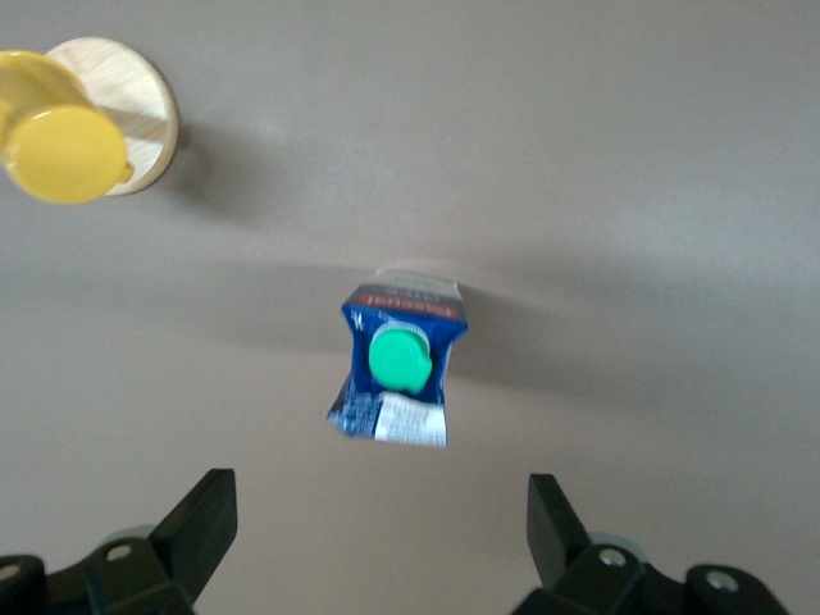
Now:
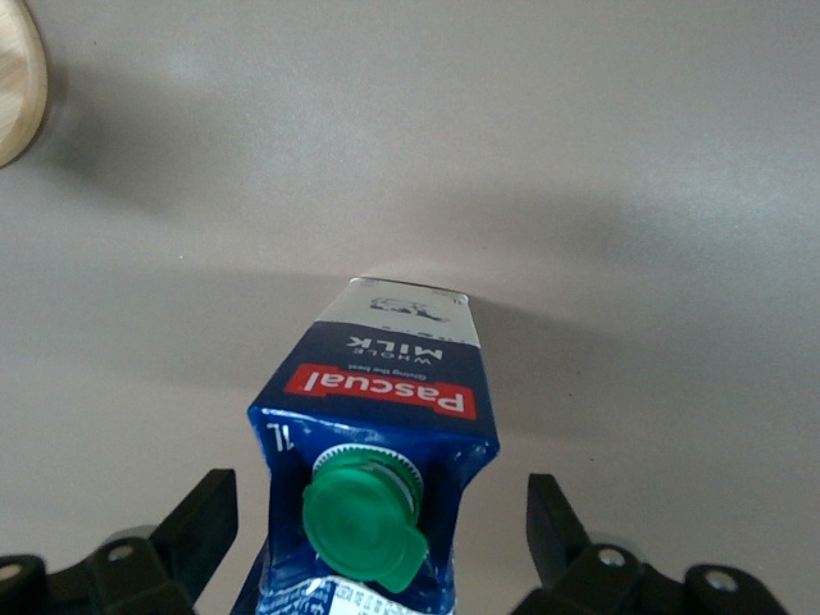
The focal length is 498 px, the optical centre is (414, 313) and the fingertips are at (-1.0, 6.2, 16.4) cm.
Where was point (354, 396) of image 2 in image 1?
[392, 308]
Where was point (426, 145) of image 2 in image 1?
[429, 181]
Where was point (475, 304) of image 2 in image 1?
[462, 289]
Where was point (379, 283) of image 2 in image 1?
[397, 273]
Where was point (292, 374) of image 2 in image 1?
[360, 296]
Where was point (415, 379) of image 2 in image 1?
[423, 305]
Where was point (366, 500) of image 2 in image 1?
[402, 346]
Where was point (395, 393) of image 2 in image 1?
[414, 308]
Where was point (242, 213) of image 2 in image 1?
[302, 224]
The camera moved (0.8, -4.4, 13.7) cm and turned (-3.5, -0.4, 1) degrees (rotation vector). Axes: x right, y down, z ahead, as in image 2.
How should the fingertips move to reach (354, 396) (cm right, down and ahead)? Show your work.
Same point in image 1: (392, 308)
Lens distortion: small
With the camera's turn undone = (392, 308) rotated by (3.5, 0.4, -1) degrees = (395, 278)
Shift in y = 278 - 396 = -118 px
Pixels from centre = 278 - 313 = -35 px
Depth = (focal length × move down - pixels from centre × move ahead) / shift = (498 × (-4.4) - (-35) × 13.7) / (-118) = (-2191.2 - (-479.5)) / (-118) = -1711.7 / (-118) = 14.5 cm
Right of the camera = (x - centre x) × depth / focal length = (354 - 414) × 14.5 / 498 = -1.7 cm
Down from the camera = (y - centre y) × depth / focal length = (396 - 313) × 14.5 / 498 = 2.4 cm
Offset = (right, down, depth) - fingertips = (-1.7, 2.4, 14.5) - (-1.0, 6.2, 16.4) = (-0.7, -3.8, -1.9) cm
Would the fingertips close on that exact spot? no
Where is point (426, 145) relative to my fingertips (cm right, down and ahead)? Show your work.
Same point in image 1: (429, 181)
Lens distortion: small
With the camera's turn undone = (429, 181) rotated by (3.5, 0.4, -1) degrees = (430, 148)
Shift in x = 430 - 426 = 4 px, too small to triangulate
Depth ≈ 29.5 cm
Right of the camera = (x - centre x) × depth / focal length = (426 - 414) × 29.5 / 498 = 0.7 cm
Down from the camera = (y - centre y) × depth / focal length = (145 - 313) × 29.5 / 498 = -10.0 cm
Offset = (right, down, depth) - fingertips = (0.7, -10.0, 29.5) - (-1.0, 6.2, 16.4) = (1.7, -16.2, 13.1) cm
Would the fingertips close on that exact spot? no
